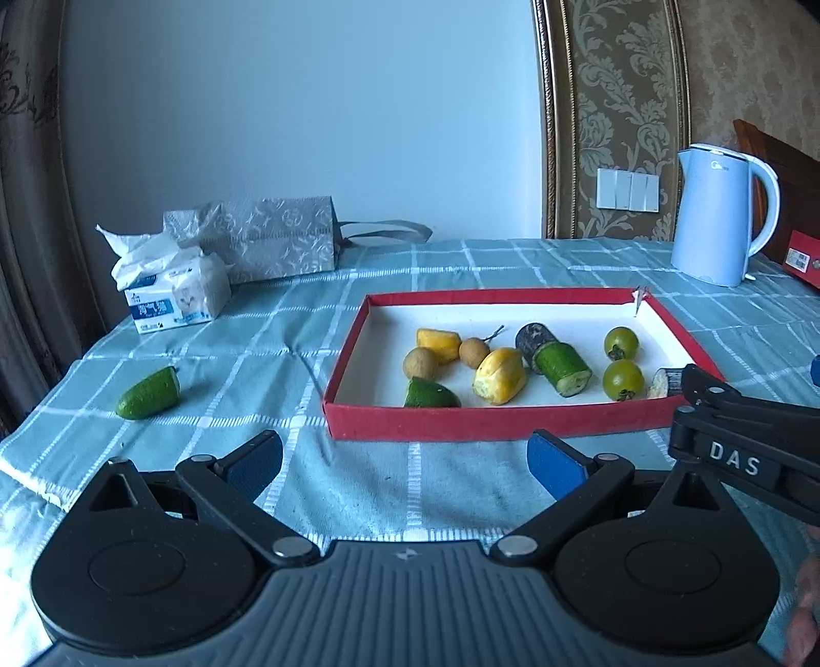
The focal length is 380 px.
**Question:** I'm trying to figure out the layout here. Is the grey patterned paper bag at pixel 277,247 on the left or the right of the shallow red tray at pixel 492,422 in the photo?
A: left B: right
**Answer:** A

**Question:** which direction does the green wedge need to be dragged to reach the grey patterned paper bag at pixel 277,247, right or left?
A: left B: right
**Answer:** A

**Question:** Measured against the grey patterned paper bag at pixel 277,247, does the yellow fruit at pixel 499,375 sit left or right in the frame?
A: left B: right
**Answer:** B

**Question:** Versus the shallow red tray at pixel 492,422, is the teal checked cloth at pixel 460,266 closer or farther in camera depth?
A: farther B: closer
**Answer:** A

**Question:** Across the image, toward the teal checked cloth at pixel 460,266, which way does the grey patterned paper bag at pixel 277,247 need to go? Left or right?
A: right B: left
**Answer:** A

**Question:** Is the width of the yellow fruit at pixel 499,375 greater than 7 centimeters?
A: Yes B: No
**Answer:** B

